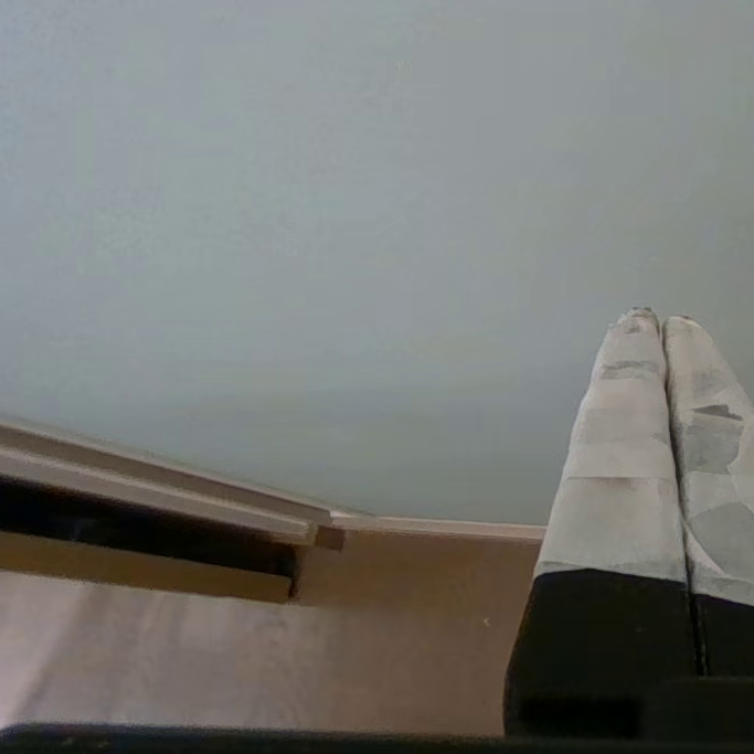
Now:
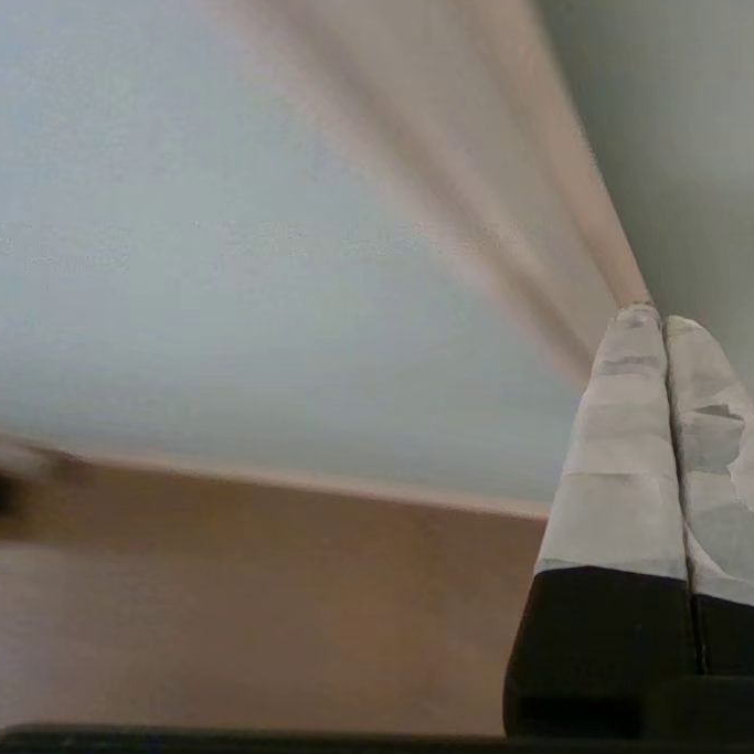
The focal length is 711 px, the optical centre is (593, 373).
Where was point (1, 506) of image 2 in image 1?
[280, 569]
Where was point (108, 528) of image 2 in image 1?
[358, 587]
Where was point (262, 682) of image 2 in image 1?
[486, 722]
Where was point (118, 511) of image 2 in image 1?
[365, 572]
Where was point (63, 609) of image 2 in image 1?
[326, 658]
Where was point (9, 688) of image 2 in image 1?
[289, 726]
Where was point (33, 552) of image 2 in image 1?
[303, 610]
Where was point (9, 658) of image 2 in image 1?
[288, 700]
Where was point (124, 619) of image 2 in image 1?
[372, 666]
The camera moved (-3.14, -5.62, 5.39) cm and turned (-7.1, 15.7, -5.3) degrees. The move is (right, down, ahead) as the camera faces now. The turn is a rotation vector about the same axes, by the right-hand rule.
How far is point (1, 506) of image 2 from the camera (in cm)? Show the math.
In image 1: (280, 569)
Lens distortion: too large to triangulate
Depth: about 101.6 cm
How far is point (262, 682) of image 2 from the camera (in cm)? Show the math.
In image 1: (486, 722)
Lens distortion: small
Corrected for the turn = (486, 722) rotated by (7.1, -15.7, 5.3) degrees = (254, 622)
Shift in y = 622 - 682 = -60 px
Pixels from centre = 622 - 373 = 249 px
Depth = (focal length * move down - pixels from centre * move ahead) / shift = (711 * (-5.62) - 249 * 5.39) / (-60) = (-3995.82 - 1342.11) / (-60) = -5337.93 / (-60) = 89.0 cm
